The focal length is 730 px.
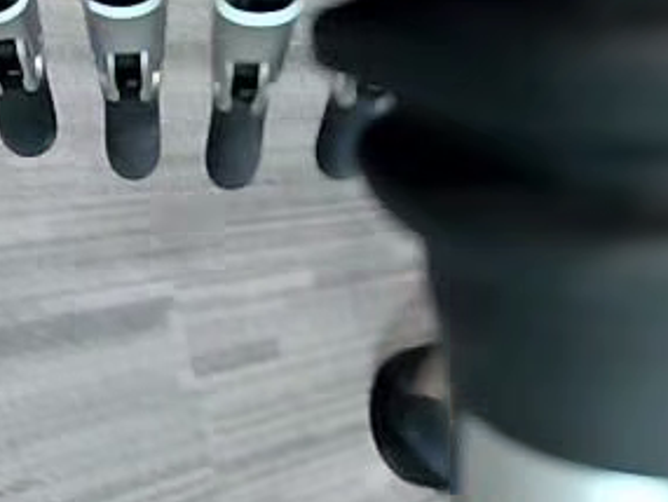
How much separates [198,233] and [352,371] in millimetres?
225

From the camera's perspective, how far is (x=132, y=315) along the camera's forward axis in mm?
638

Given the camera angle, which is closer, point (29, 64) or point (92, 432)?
point (29, 64)

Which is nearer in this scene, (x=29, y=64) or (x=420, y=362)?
(x=29, y=64)

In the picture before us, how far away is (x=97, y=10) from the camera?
14.8cm

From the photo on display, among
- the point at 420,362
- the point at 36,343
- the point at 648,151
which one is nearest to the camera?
the point at 648,151

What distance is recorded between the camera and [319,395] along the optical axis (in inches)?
29.37

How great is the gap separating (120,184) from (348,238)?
0.266 meters

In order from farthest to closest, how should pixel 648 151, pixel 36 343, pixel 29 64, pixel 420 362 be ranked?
pixel 420 362, pixel 36 343, pixel 29 64, pixel 648 151

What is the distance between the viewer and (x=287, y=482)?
70.4 cm

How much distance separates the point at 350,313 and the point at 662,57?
0.749 m

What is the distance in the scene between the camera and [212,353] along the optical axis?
2.231 feet

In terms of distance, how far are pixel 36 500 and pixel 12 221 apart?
9.06 inches

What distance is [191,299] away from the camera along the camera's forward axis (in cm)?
67.6

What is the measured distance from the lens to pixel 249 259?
0.725 metres

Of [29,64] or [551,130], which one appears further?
[29,64]

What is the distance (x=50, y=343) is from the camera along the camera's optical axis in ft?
1.931

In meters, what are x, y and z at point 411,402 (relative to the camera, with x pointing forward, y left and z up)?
(0.800, -0.081, -0.163)

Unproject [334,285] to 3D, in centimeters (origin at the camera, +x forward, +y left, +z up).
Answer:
(78.5, 0.2, -3.7)

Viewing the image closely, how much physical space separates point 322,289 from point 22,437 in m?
0.337

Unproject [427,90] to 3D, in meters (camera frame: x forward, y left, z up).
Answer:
(0.058, -0.007, 0.012)

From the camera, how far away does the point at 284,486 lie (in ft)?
2.307

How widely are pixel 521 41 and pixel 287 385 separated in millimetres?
694
